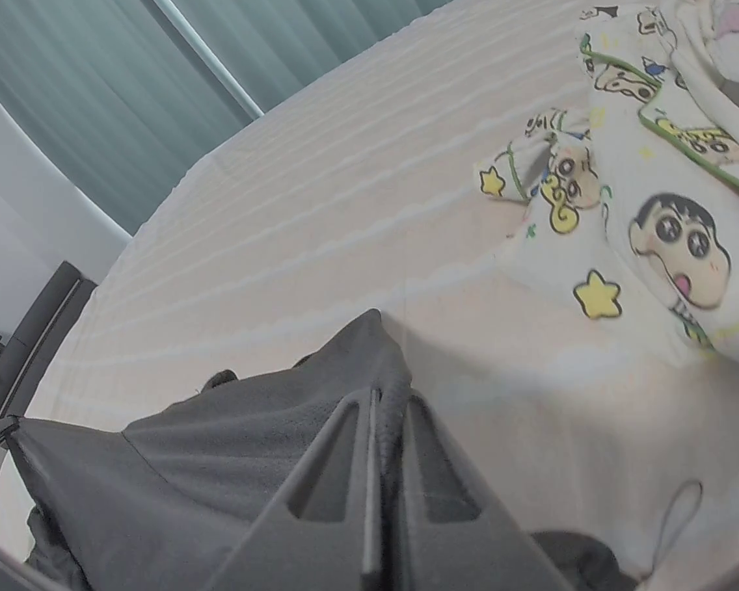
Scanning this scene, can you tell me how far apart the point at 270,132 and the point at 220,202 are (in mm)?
290

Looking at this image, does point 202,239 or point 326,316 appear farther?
point 202,239

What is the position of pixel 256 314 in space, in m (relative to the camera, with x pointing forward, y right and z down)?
(0.312, -0.105, 0.020)

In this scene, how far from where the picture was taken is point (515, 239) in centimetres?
17.2

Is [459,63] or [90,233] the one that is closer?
[459,63]

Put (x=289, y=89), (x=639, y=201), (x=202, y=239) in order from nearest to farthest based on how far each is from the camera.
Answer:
(x=639, y=201), (x=202, y=239), (x=289, y=89)

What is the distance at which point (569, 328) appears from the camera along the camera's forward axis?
5.86 inches

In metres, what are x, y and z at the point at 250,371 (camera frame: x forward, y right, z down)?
(0.270, -0.096, 0.064)

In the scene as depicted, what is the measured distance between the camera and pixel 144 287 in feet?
1.955

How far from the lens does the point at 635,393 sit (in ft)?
0.388

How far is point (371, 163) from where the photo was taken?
1.180 feet

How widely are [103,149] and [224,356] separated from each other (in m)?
2.130

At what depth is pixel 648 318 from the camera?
0.118 metres

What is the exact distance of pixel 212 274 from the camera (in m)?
0.430

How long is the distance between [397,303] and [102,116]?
2.131m

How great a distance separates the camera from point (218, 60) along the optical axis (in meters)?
1.170

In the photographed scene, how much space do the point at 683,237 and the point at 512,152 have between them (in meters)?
0.109

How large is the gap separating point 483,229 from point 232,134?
5.425 ft

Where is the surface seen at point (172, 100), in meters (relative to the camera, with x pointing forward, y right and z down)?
(1.331, -0.994, -0.913)

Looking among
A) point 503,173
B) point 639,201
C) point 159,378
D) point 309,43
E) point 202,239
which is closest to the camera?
point 639,201

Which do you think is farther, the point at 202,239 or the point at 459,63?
the point at 202,239

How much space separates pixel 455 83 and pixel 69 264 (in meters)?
2.487

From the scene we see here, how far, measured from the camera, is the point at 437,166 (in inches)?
11.12
